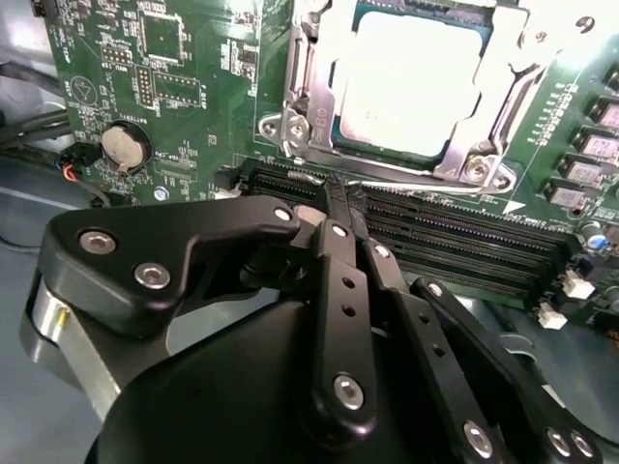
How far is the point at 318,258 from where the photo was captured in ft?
0.33

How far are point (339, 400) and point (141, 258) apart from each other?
0.147ft

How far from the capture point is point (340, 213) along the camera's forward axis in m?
0.13

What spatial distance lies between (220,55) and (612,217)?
16.3cm

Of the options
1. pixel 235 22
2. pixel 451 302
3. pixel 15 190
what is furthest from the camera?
pixel 15 190

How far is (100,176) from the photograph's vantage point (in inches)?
7.57

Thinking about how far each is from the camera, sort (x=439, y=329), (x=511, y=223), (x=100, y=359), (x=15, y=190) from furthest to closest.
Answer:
(x=15, y=190), (x=511, y=223), (x=439, y=329), (x=100, y=359)

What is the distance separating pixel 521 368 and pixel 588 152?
0.08 metres

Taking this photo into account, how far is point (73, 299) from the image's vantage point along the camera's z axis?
0.07 meters

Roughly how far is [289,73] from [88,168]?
0.12 m

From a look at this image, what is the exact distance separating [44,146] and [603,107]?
255 mm

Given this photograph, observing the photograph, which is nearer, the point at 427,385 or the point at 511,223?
the point at 427,385

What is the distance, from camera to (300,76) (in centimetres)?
13.6

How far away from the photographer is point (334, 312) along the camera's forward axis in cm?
7.9

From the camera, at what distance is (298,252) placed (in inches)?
4.32

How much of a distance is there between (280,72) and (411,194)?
0.07 meters

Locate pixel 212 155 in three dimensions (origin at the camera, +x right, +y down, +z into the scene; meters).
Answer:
(-0.042, -0.033, 0.171)

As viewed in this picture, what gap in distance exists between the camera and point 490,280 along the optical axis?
17.4 cm

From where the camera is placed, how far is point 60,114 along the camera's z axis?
188 millimetres

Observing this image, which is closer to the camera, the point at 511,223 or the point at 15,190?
the point at 511,223

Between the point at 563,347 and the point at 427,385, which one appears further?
the point at 563,347

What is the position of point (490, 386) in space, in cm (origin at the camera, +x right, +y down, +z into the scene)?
(4.4, 3.7, 9.1)

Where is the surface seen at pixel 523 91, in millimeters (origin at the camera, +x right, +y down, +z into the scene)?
(71, -46, 125)
